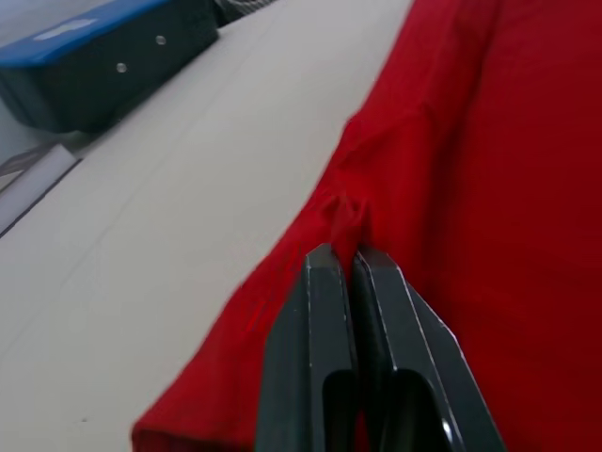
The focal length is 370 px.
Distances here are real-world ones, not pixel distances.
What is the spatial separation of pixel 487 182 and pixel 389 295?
100mm

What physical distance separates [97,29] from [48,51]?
7.4 centimetres

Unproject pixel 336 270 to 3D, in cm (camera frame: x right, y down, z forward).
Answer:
(0.7, 0.9, 7.3)

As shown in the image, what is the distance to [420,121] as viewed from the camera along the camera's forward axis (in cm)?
14.2

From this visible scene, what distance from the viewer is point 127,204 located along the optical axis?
1.050 feet

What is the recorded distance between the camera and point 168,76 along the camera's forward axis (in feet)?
1.81

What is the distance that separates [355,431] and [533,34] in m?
0.26

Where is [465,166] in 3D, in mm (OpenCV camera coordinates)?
(69, -25, 156)

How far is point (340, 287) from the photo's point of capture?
0.07 metres

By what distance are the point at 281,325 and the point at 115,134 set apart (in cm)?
52.1

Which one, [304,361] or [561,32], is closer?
[304,361]

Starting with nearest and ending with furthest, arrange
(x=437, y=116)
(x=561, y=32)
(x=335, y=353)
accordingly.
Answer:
(x=335, y=353)
(x=437, y=116)
(x=561, y=32)

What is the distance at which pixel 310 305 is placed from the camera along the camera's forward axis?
66 mm

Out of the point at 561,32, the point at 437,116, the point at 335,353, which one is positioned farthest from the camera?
the point at 561,32

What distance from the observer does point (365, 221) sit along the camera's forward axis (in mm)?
101

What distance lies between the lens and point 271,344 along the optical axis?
65 millimetres

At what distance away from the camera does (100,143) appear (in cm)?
50.1

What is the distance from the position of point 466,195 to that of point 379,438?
0.11 m

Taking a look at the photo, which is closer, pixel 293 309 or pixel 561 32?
pixel 293 309

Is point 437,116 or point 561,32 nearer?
point 437,116

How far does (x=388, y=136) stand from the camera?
139mm

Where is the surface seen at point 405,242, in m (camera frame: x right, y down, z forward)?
(0.030, 0.005, 0.107)

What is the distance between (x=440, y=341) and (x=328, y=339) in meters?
0.02
